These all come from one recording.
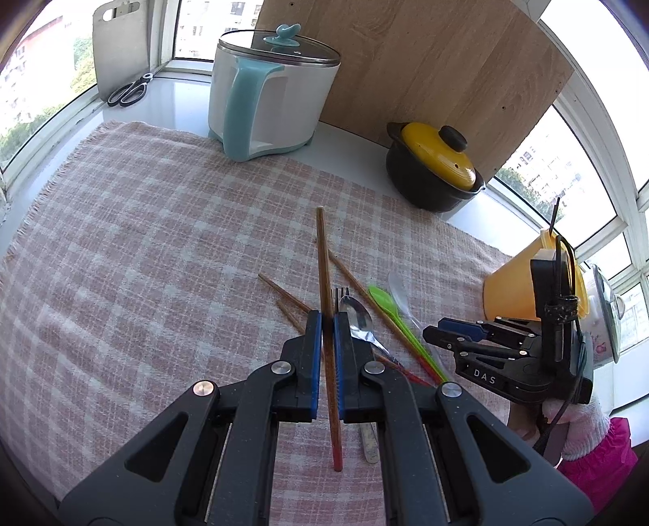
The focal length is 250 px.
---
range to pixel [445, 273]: 32.3 centimeters.
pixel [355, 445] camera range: 18.1 centimeters.
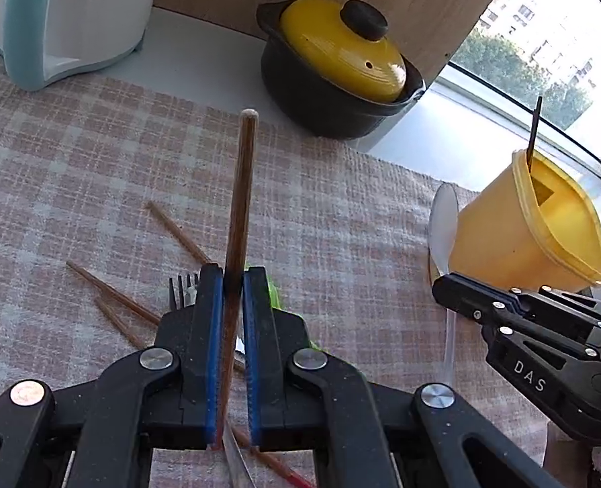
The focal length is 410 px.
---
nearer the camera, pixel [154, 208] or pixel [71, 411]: Pixel [71, 411].
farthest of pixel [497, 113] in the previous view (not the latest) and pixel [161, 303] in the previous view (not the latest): Pixel [497, 113] in the previous view (not the latest).
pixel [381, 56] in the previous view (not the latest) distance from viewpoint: 30.3 centimeters.
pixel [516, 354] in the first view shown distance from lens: 14.6 centimeters.
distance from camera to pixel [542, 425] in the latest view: 38.8 centimeters.
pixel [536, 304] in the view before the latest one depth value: 12.2 centimeters.
